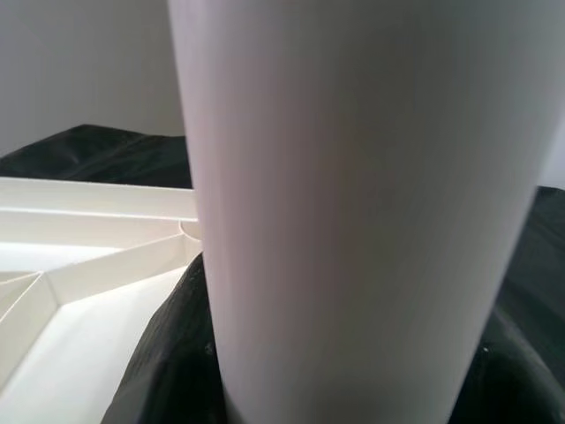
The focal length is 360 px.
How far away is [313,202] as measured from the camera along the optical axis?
0.165ft

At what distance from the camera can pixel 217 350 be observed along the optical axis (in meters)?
0.062

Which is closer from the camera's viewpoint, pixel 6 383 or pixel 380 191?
pixel 380 191

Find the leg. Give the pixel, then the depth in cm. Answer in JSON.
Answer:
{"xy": [354, 177], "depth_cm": 4.8}

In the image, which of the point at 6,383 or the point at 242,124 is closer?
the point at 242,124

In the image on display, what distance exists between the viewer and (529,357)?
0.060 meters

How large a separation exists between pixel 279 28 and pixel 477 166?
0.032 m

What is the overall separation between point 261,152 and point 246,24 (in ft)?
0.052

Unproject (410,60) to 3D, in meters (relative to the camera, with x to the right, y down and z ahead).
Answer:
(0.015, -0.018, 0.042)

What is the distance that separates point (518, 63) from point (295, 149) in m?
0.030

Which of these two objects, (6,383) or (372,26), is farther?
(6,383)

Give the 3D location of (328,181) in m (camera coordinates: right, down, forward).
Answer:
(0.006, -0.003, 0.049)

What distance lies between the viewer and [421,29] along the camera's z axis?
0.041 m

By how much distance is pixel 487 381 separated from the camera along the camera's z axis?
0.061 meters

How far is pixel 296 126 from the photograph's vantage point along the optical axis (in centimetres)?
4.7

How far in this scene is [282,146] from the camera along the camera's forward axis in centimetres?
4.8

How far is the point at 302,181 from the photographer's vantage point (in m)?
0.049

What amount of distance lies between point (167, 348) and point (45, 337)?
0.239 metres
